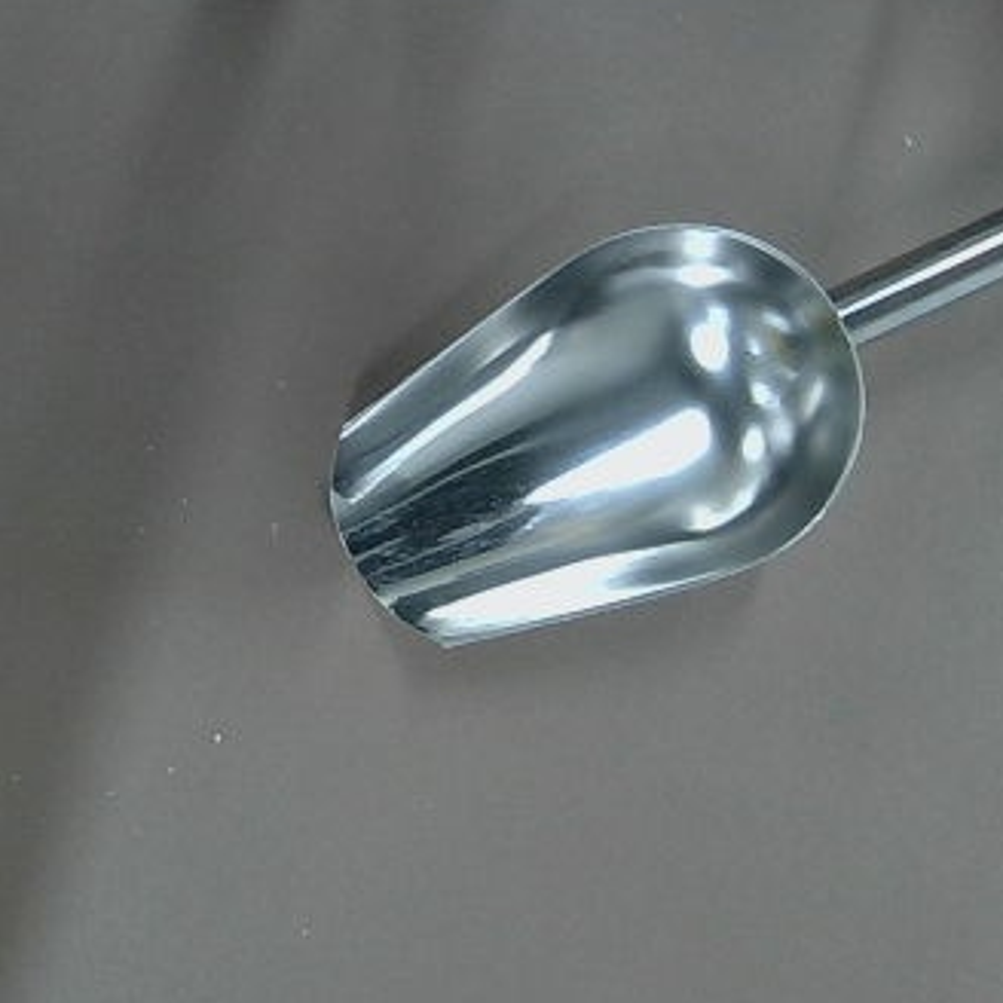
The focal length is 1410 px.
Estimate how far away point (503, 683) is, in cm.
41.7
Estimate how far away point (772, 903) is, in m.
0.415
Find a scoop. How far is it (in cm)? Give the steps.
Location: (597, 435)
Edge pixels: (691, 225), (830, 504)
Size in pixels = sqrt((830 - 691)^2 + (504 - 225)^2) = 312 px
True size ≈ 8.5 cm
Distance from the camera = focal length * true size / size in pixels = 1410 * 8.5 / 312 = 38.4 cm
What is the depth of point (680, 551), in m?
0.395
